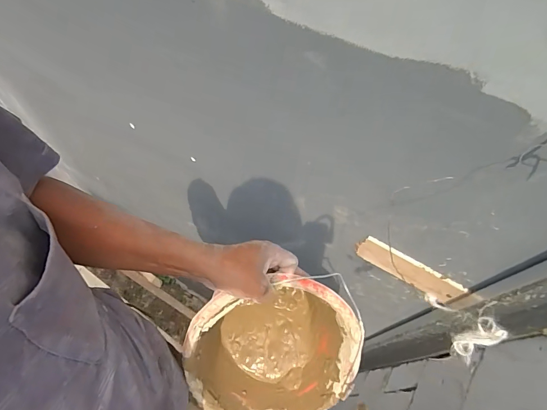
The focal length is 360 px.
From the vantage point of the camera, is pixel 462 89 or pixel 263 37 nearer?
pixel 462 89

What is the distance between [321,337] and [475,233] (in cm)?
27.4

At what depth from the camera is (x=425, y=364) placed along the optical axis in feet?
2.69

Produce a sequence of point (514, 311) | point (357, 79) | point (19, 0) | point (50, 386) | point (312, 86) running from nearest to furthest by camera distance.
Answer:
point (50, 386) → point (357, 79) → point (312, 86) → point (514, 311) → point (19, 0)

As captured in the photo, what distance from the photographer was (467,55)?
32.6cm

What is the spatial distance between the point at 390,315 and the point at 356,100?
0.58 meters

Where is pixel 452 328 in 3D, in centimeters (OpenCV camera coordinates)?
(33.0, 22.9, 70.0)

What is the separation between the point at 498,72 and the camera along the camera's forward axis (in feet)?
1.07

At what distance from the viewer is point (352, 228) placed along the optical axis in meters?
0.68

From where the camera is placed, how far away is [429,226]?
53.3 centimetres

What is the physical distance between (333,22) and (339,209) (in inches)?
13.06

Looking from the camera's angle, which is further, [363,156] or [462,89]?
[363,156]

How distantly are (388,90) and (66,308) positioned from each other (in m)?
0.38

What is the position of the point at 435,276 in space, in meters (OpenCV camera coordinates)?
(0.266, 0.118, 0.620)

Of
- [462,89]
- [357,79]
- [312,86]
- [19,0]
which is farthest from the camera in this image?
[19,0]

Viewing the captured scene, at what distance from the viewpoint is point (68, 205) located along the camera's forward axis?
37.9 centimetres

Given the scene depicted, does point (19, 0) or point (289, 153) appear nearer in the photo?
point (289, 153)

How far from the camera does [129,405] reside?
0.995 feet

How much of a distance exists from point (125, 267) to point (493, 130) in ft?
1.36

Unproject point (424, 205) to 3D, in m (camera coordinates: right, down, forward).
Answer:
(0.202, 0.000, 0.507)

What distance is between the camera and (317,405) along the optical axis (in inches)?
21.10

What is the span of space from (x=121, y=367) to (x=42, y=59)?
82.4 cm

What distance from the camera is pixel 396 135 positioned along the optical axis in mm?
452
